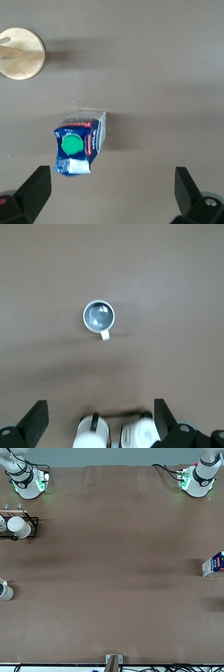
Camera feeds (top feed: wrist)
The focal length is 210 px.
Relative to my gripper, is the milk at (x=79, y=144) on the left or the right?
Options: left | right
left
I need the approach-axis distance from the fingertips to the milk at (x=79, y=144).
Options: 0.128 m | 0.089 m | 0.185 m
0.185 m
